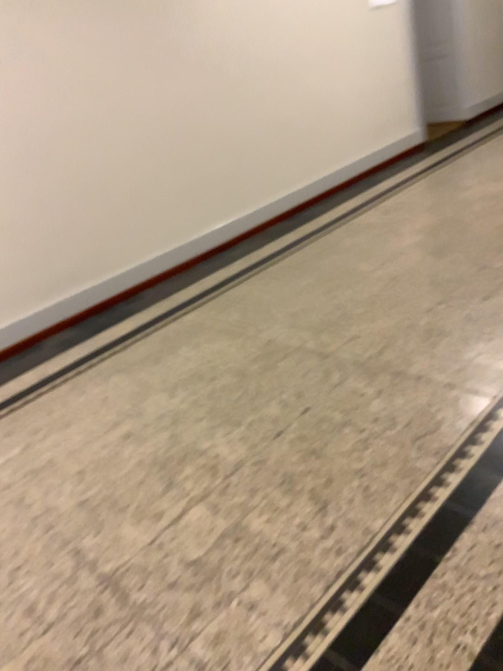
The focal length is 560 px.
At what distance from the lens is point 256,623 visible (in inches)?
59.6

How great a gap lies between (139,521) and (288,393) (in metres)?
0.86

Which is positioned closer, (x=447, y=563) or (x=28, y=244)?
(x=447, y=563)

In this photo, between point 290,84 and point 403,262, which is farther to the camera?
point 290,84

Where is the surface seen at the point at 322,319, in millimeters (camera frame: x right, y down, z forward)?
(394, -46, 3074)

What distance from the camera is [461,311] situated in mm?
2809

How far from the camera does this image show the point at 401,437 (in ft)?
6.78

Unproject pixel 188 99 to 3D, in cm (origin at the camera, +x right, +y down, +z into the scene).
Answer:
(-48, -177, 435)

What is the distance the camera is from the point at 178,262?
4473 millimetres

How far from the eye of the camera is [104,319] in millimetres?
3855

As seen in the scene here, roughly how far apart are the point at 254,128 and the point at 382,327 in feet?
8.71

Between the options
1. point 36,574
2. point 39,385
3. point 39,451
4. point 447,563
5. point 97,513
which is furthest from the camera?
point 39,385

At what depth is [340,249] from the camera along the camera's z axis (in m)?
4.05

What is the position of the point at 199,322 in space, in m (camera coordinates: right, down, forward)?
(-0.31, -0.04, 3.45)

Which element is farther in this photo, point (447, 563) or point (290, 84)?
point (290, 84)

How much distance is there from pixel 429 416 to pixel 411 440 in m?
0.15

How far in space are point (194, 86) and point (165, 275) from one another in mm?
1476

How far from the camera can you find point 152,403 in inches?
106

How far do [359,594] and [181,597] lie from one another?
1.69ft

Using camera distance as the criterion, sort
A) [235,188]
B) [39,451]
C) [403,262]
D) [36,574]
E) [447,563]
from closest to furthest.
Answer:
[447,563], [36,574], [39,451], [403,262], [235,188]

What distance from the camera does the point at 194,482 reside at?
2104mm

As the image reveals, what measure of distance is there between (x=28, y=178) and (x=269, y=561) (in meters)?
2.91

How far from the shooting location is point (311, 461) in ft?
6.76
